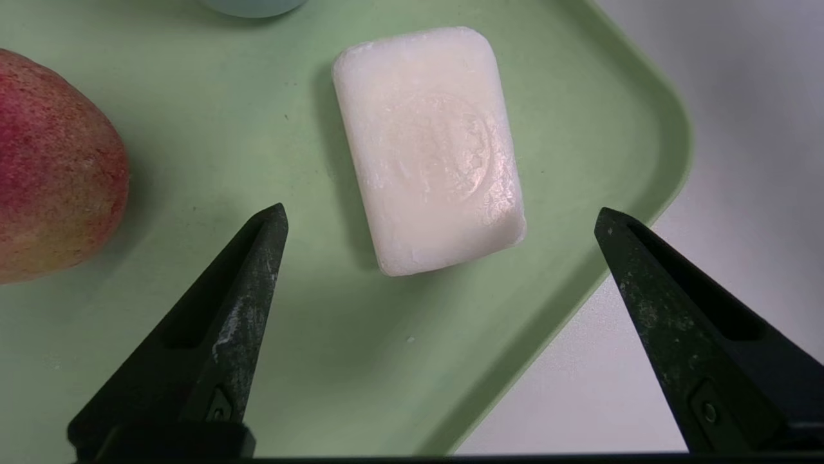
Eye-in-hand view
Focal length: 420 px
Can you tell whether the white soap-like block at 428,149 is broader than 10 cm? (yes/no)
No

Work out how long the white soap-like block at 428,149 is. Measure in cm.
8.4 cm

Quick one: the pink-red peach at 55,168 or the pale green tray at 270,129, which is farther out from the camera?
The pale green tray

